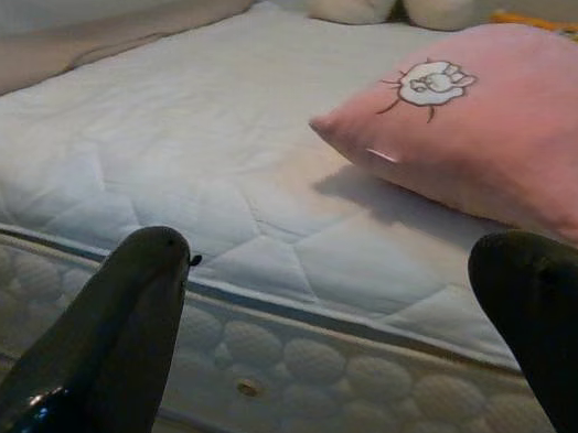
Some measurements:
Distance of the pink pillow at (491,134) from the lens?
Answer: 0.365 metres
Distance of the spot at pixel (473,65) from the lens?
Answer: 0.427 metres
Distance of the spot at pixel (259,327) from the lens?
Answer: 0.450 metres
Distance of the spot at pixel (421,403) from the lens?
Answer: 0.431 metres
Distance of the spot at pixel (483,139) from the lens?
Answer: 0.365 metres
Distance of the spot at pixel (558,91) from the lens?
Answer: 0.396 metres
